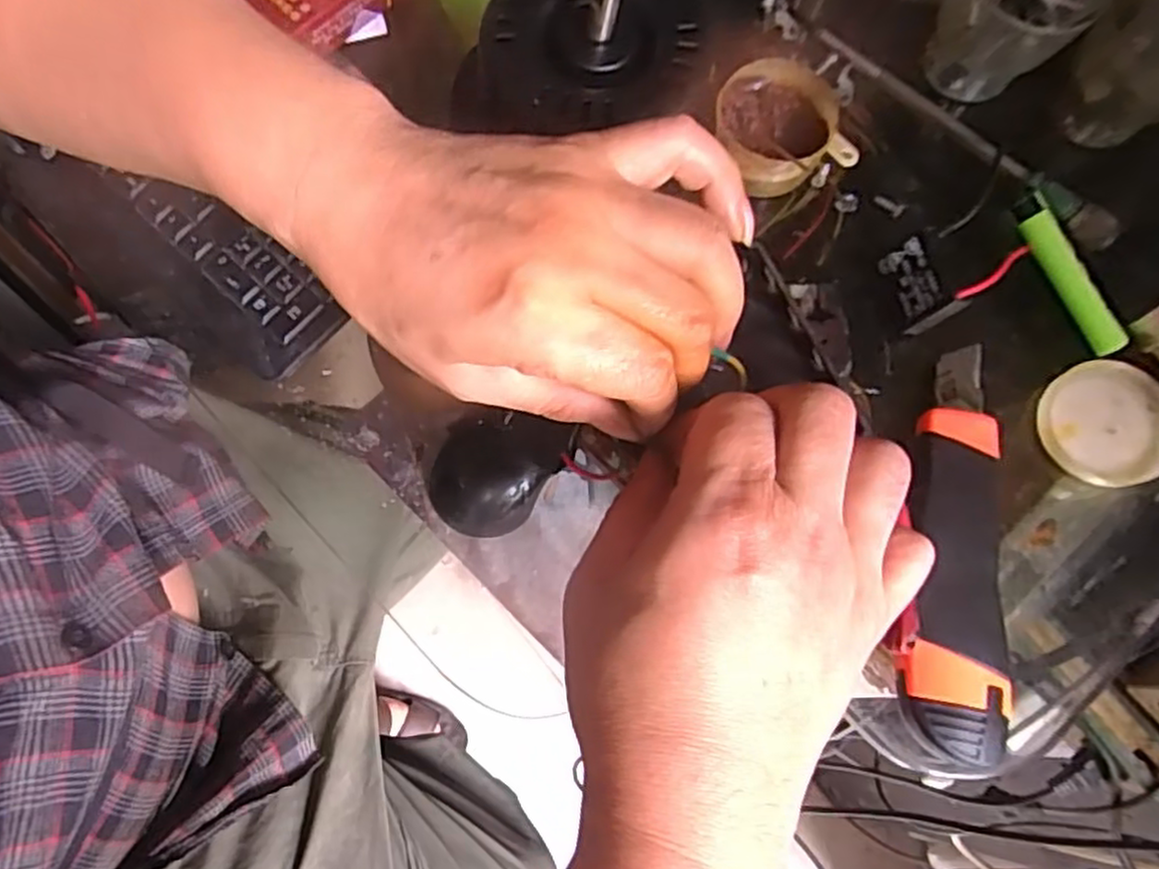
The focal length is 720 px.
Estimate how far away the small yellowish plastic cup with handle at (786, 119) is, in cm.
33.3
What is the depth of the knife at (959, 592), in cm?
29.4
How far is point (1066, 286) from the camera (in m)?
0.307
